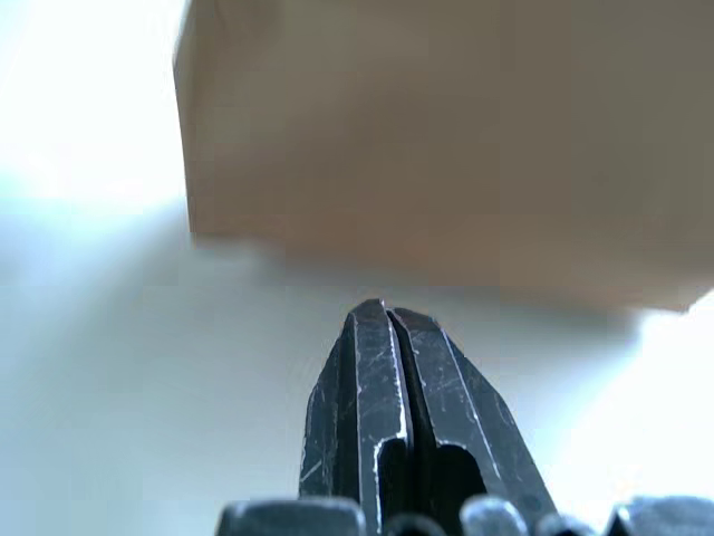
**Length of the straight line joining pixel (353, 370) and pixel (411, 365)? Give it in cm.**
0.9 centimetres

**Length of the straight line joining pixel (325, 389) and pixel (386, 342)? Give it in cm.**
1.3 centimetres

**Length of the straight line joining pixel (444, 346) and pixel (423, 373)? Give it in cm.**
0.8 centimetres

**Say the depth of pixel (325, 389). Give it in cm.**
6.7 centimetres

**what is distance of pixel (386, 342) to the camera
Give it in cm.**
7.2 centimetres

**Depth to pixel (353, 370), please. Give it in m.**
0.067 metres

